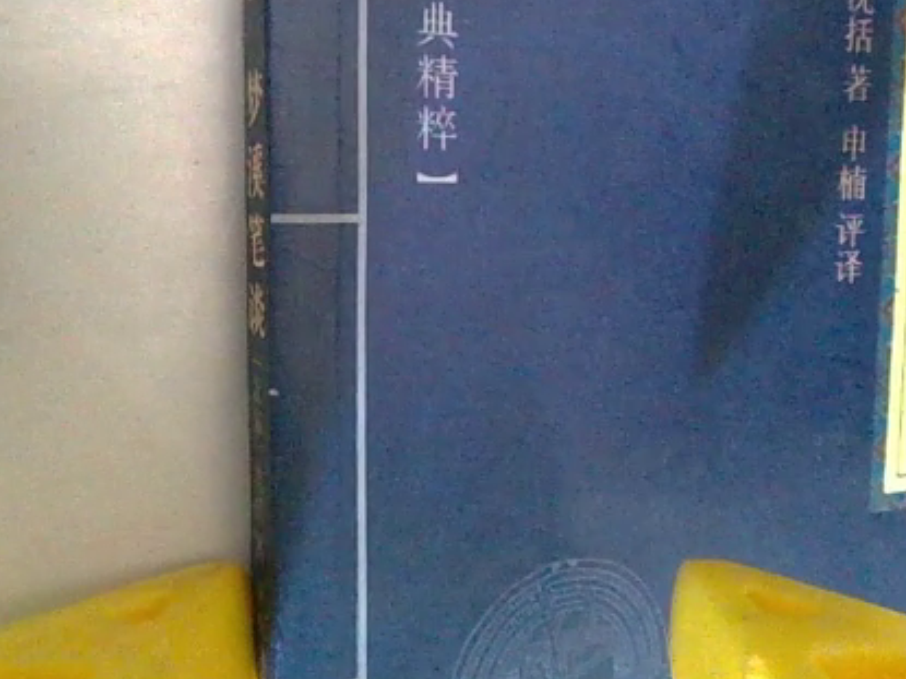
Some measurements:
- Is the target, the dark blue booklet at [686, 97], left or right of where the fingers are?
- Right, I think.
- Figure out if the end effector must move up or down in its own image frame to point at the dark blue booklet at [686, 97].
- Shift up.
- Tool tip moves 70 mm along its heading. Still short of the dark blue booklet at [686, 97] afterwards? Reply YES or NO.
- NO
